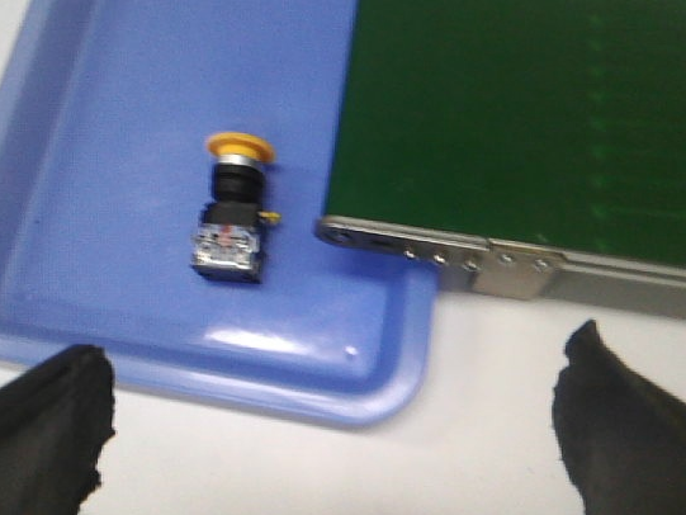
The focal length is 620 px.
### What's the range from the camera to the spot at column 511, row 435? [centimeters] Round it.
32 centimeters

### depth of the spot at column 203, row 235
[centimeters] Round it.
33 centimeters

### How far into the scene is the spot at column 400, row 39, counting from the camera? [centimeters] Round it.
32 centimeters

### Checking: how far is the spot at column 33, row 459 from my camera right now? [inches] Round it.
3 inches

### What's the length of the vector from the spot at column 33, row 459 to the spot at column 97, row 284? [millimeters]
294 millimeters

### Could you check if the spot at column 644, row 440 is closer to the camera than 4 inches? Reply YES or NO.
YES

